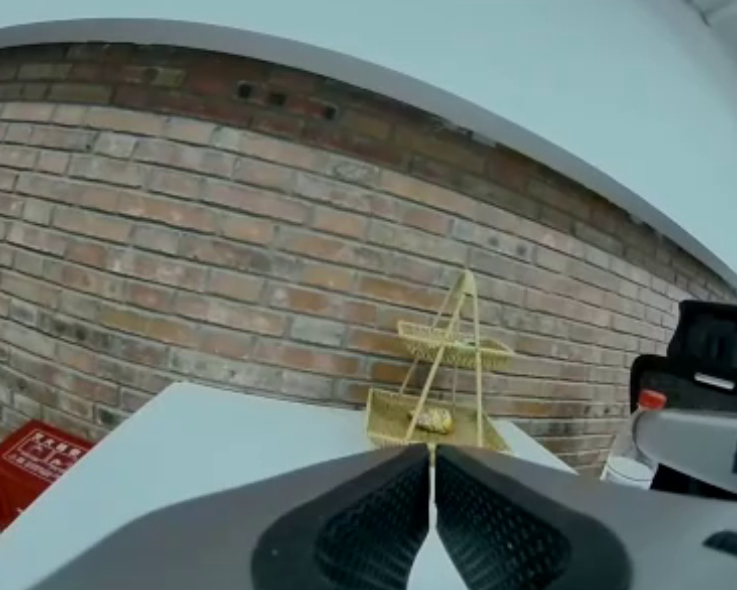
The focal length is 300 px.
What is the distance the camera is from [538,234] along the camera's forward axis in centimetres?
70.3

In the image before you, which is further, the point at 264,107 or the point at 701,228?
the point at 701,228

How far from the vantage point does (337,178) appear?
2.072 feet

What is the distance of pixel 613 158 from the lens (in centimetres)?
58.1

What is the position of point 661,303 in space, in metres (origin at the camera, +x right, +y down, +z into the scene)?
(1.048, 0.030, 0.796)

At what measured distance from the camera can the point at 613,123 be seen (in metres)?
0.575

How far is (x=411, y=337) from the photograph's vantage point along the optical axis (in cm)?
47.1

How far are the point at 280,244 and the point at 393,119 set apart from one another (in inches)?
14.66

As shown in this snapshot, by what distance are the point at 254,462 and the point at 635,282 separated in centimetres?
113.1

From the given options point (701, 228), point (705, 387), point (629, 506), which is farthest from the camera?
point (701, 228)

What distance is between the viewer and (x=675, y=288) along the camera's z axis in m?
0.806

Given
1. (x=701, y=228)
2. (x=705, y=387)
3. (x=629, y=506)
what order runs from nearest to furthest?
(x=629, y=506) → (x=705, y=387) → (x=701, y=228)

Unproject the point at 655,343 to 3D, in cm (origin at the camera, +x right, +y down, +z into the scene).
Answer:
(102.7, 18.2, 80.3)

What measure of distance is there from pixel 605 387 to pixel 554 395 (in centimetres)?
22.6

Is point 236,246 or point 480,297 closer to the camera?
point 236,246

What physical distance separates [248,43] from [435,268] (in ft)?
2.005

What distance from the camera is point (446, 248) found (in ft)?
2.206

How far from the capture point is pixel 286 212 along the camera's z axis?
0.623 m

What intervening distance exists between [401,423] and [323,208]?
0.466m

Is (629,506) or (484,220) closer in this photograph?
(629,506)

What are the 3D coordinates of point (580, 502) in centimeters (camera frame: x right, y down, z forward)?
(4.8, 5.0, 5.3)

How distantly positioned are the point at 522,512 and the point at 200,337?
26.71 inches

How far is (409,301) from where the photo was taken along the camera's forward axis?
66.8 cm
